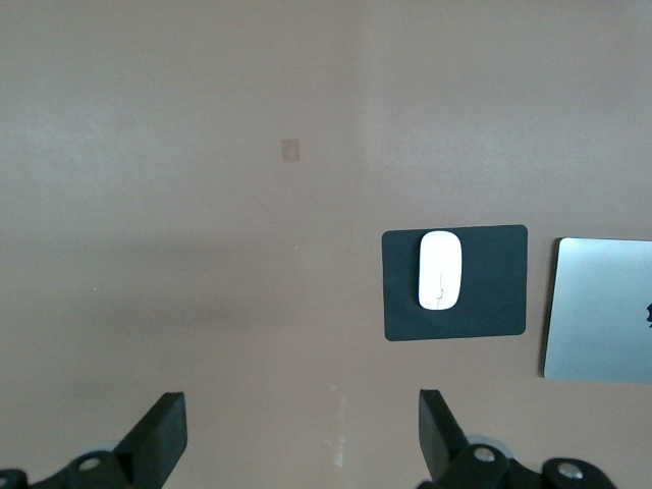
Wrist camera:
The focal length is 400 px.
What's the biggest dimension of the mouse at [440, 252] (millimeters)?
=> 112
Give me the depth of the mouse at [440, 252]. (in millimeters)
=> 553
Does the mouse at [440, 252] fit in 20 mm of space side to side? Return a boolean.
=> False
